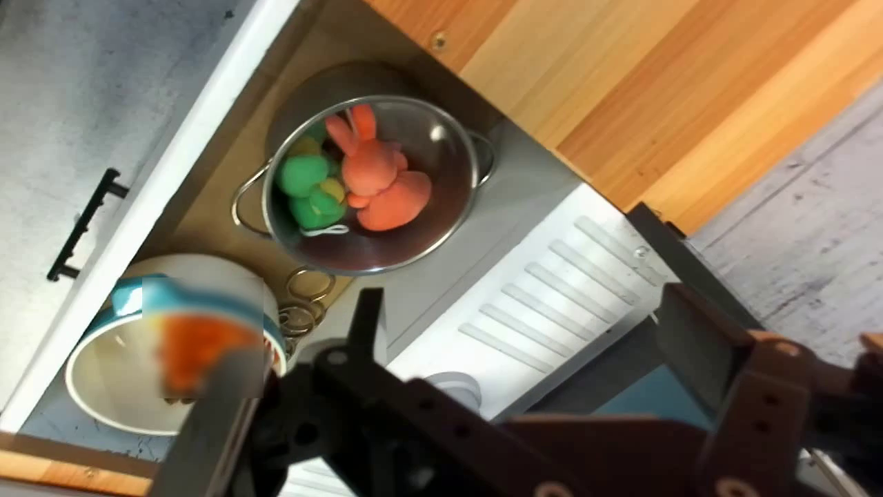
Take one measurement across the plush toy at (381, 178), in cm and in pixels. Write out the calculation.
Physical span ~ 6.7 cm
Edges: (350, 127), (408, 222)
Span in pixels = sqrt((408 - 350)**2 + (222 - 127)**2) = 111 px
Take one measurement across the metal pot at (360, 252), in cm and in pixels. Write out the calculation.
Physical span ~ 11.9 cm
Edges: (272, 123), (456, 226)
Span in pixels = sqrt((456 - 272)**2 + (226 - 123)**2) = 211 px
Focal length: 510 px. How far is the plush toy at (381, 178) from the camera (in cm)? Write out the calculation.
Distance = focal length * physical span / span in pixels = 510 * 6.7 / 111 = 30.8 cm
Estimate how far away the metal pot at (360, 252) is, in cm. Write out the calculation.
Distance = focal length * physical span / span in pixels = 510 * 11.9 / 211 = 28.8 cm
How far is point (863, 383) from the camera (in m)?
0.109
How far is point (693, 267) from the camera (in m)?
0.238
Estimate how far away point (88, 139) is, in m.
0.791
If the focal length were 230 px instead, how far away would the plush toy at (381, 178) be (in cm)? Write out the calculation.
Distance = focal length * physical span / span in pixels = 230 * 6.7 / 111 = 13.9 cm
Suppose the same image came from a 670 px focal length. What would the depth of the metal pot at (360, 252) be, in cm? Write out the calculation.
Distance = focal length * physical span / span in pixels = 670 * 11.9 / 211 = 37.8 cm
